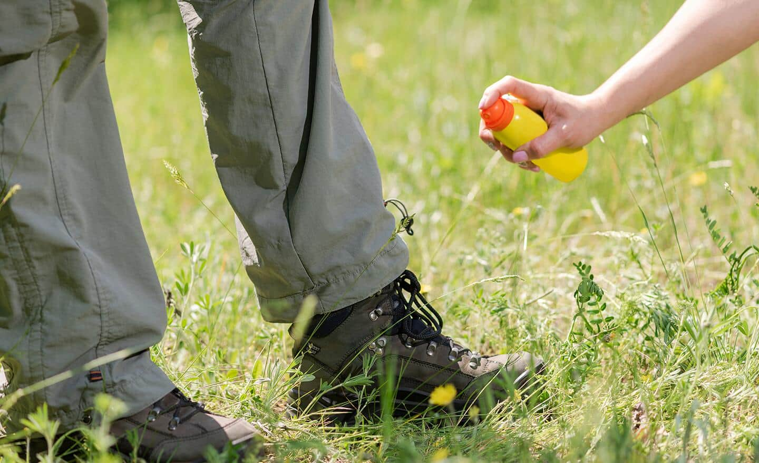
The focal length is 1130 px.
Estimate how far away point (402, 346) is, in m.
1.304
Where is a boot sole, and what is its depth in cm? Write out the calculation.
Location: (399, 404)
Edges: (285, 411), (536, 383)
Size in pixels = √((536 − 285)² + (411 − 383)²) = 253 px
True size ≈ 29.0 cm
Distance from the camera = focal length × true size / size in pixels = 1130 × 29.0 / 253 = 129.5 cm
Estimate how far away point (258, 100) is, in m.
1.201
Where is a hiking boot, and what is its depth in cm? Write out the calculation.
Location: (398, 357)
Edges: (294, 350), (542, 368)
Size in pixels = √((542 − 294)² + (368 − 350)²) = 249 px
True size ≈ 28.7 cm
Distance from the camera = focal length × true size / size in pixels = 1130 × 28.7 / 249 = 130.2 cm
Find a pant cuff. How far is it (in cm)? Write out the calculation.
Location: (341, 286)
Edges: (264, 318), (407, 259)
Size in pixels = √((407 − 264)² + (318 − 259)²) = 155 px
True size ≈ 17.3 cm
Distance from the camera = focal length × true size / size in pixels = 1130 × 17.3 / 155 = 126.1 cm
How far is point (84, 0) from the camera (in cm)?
110.0
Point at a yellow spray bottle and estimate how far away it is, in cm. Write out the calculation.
Location: (528, 129)
Edges: (489, 107), (581, 173)
Size in pixels = √((581 − 489)² + (173 − 107)²) = 113 px
True size ≈ 13.7 cm
Distance from the camera = focal length × true size / size in pixels = 1130 × 13.7 / 113 = 137.0 cm
